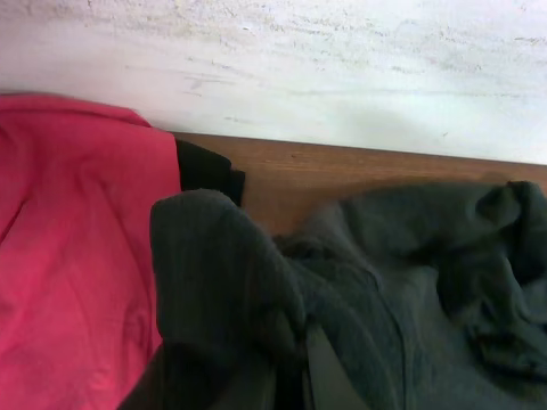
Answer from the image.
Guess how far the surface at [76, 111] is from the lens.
313 mm
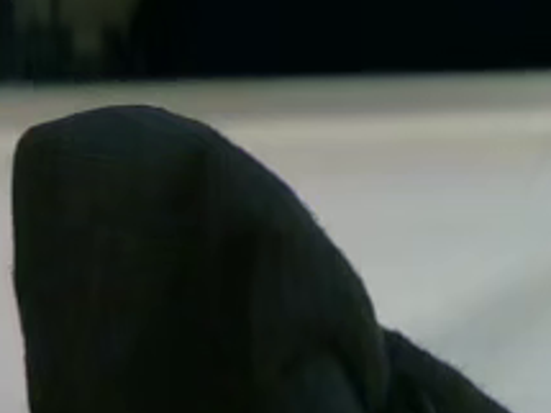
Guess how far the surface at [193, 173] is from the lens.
107 mm
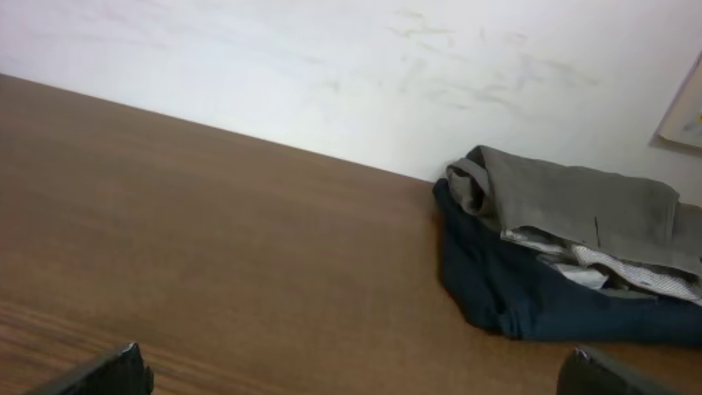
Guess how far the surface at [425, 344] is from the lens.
348 mm
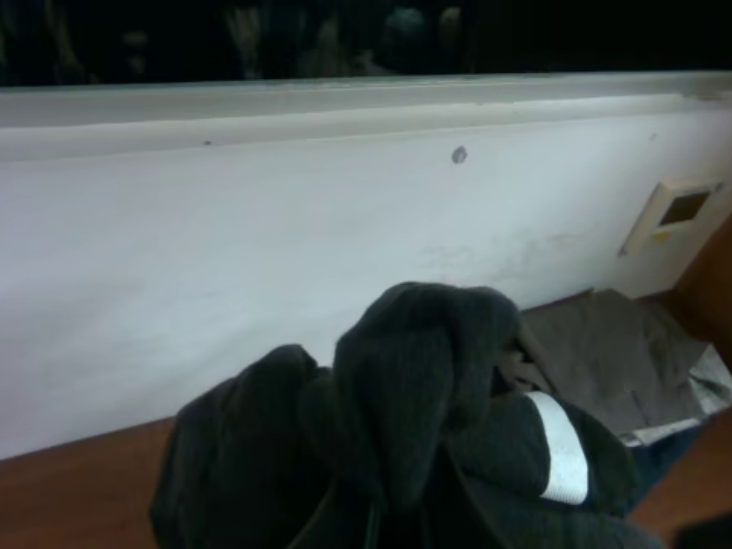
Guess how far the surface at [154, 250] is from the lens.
452 mm
